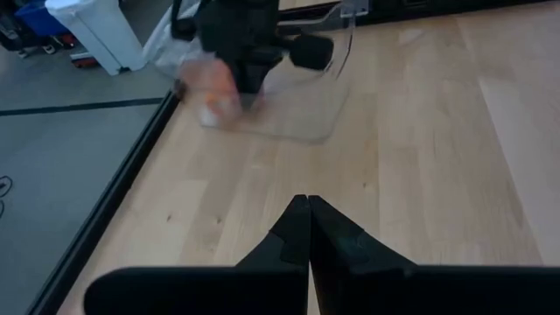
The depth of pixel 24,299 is 124 cm.
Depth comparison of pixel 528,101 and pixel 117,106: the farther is pixel 117,106.
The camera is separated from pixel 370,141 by 36 cm.
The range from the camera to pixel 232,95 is 38 cm.
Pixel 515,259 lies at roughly 24 cm from the camera.
